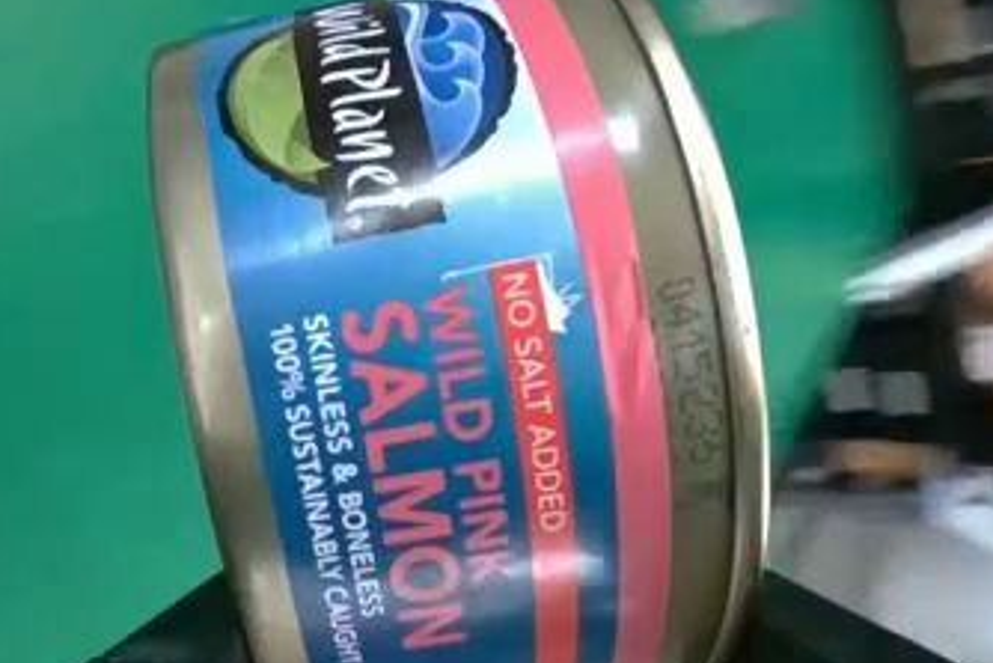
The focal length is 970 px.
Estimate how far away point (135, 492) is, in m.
0.269
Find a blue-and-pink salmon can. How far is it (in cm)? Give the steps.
Location: (438, 319)
Endpoints: (189, 398), (747, 290)
Size in the image = √((747 − 189)² + (398 − 290)²) = 568 px
Real size ≈ 4.5 cm
Distance = focal length × real size / size in the image = 970 × 4.5 / 568 = 7.7 cm
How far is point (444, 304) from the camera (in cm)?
7.5
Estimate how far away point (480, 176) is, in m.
0.076
